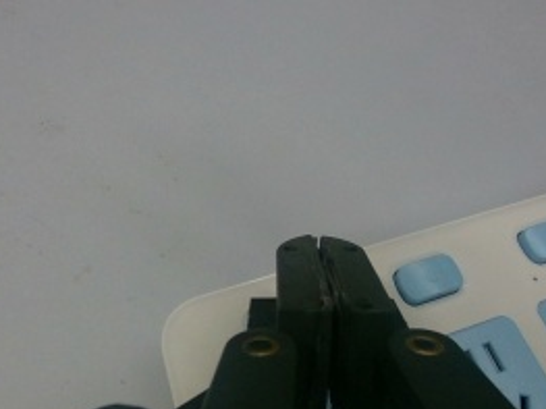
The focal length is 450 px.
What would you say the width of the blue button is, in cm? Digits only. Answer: 1.2
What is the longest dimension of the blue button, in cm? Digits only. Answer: 1.8
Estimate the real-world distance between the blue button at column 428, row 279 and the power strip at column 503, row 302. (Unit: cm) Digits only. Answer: 2.2
